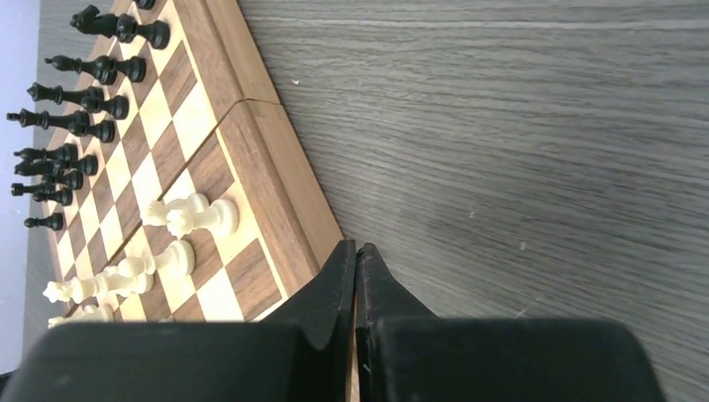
In this image, the depth of the point at column 180, row 0 is roughly 22.8 cm.
In this image, the depth of the point at column 97, row 16 is roughly 25.0 cm.
In this image, the depth of the point at column 150, row 102 is roughly 24.8 cm.
In this image, the depth of the point at column 164, row 4 is roughly 23.8 cm.
In this image, the depth of the point at column 98, row 308 is roughly 29.1 cm.
In this image, the depth of the point at column 567, row 83 is roughly 13.0 cm.
